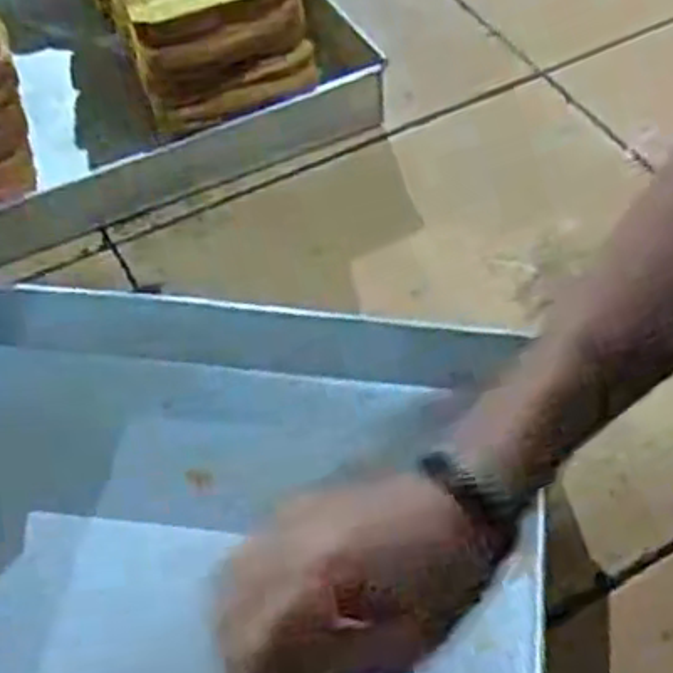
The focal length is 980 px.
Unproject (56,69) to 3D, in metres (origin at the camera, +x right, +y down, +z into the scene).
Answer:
(-0.248, -0.237, 0.871)

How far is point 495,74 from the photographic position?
825 millimetres

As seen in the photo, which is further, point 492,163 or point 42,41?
point 42,41

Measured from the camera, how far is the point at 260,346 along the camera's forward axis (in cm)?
65.1

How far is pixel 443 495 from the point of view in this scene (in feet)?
1.301

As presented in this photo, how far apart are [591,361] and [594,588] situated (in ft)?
0.694

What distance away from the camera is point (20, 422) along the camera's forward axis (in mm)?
699

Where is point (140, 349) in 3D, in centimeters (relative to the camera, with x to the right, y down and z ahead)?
(-13.2, 0.9, 66.5)

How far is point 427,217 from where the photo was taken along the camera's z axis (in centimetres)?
75.3

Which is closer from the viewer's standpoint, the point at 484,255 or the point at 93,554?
the point at 93,554

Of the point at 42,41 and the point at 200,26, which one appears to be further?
the point at 42,41

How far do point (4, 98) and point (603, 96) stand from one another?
0.486 metres

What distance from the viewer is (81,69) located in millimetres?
872

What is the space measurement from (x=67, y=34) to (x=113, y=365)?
393 millimetres

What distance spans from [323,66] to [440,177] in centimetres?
14.2

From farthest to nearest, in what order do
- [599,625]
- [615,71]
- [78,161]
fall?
[615,71] → [78,161] → [599,625]

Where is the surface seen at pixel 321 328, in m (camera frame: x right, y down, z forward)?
(-0.009, -0.006, 0.642)

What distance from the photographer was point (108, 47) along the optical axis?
87.5 centimetres

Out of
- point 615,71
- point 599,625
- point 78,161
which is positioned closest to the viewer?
point 599,625

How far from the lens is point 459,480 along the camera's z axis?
40.1 cm

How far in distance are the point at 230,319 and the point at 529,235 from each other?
24.2 cm

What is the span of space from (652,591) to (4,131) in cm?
54.3

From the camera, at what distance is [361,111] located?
78.2cm
